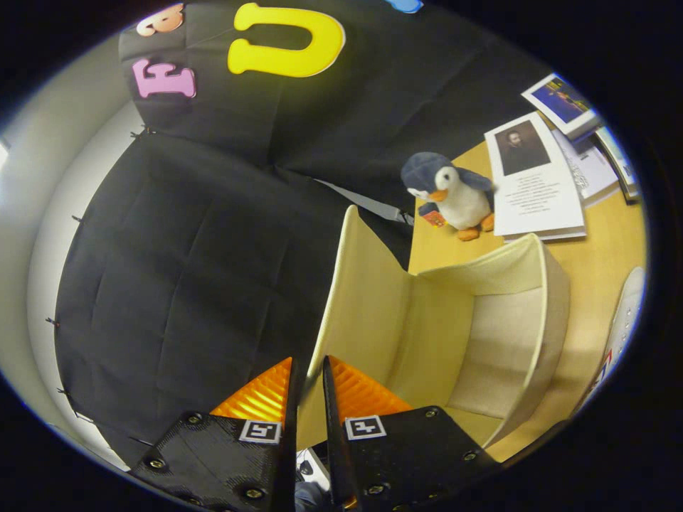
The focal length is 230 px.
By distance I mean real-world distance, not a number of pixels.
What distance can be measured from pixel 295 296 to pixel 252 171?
648 millimetres

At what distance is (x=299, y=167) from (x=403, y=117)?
1.774ft

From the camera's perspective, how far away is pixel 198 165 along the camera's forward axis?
835 millimetres

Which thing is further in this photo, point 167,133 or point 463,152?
point 167,133

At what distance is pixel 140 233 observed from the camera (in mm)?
711

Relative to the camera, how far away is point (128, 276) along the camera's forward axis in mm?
661

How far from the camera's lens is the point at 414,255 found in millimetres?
662

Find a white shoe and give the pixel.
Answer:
[624,321]

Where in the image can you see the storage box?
[546, 312]

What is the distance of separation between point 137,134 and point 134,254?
84.0 centimetres

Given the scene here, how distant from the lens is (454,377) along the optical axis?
0.301m

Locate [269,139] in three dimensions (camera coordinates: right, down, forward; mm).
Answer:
(-260, -531, 776)

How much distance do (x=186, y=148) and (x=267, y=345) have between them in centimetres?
110.1

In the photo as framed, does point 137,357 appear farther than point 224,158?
No

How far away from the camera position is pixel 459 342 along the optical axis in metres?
0.310

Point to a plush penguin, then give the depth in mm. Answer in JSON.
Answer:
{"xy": [453, 192], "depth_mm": 367}

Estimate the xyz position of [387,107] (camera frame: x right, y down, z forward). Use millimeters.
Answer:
(146, -471, 517)

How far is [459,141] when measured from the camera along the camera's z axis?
543 millimetres

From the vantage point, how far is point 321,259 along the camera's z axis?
93.2 centimetres

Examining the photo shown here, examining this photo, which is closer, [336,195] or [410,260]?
[410,260]

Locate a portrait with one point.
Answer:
[522,146]
